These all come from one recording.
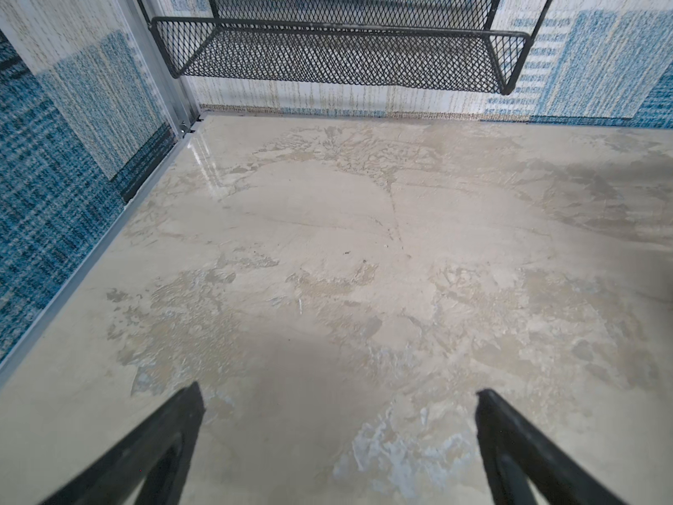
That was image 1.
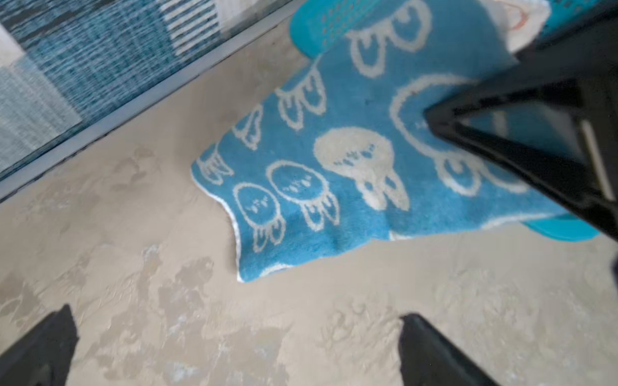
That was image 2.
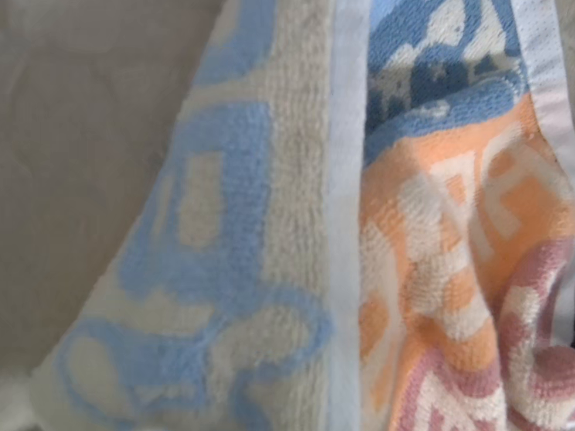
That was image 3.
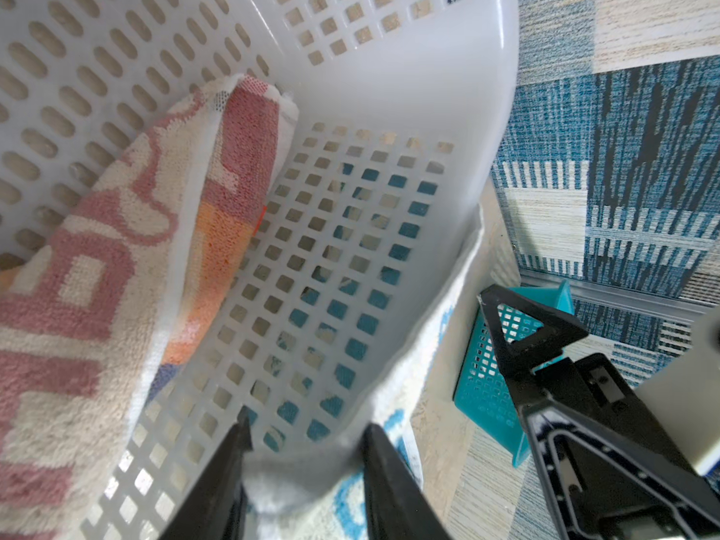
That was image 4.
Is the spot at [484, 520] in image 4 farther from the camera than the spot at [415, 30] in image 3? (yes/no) yes
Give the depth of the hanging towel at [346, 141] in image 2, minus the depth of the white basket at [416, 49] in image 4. 0.046 metres
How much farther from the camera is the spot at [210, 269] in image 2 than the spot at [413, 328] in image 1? 0.123 metres
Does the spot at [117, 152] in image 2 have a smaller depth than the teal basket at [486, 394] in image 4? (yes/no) yes
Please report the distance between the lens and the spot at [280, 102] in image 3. about 0.074 metres
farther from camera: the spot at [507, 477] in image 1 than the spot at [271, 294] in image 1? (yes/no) no
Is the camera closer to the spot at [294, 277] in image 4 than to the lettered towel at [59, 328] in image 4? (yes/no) no
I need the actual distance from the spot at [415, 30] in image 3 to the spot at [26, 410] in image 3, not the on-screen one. about 0.147 metres
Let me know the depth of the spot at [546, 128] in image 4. about 0.459 metres
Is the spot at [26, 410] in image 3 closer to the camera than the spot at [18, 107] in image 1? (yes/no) yes
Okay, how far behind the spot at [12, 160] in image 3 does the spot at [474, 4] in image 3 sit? about 0.046 metres
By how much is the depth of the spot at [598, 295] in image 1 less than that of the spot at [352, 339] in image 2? 0.111 metres
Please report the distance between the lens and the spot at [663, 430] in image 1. about 0.163 metres
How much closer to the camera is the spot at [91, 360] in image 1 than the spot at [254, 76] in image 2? 0.202 metres
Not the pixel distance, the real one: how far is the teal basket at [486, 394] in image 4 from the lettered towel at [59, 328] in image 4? about 0.562 metres
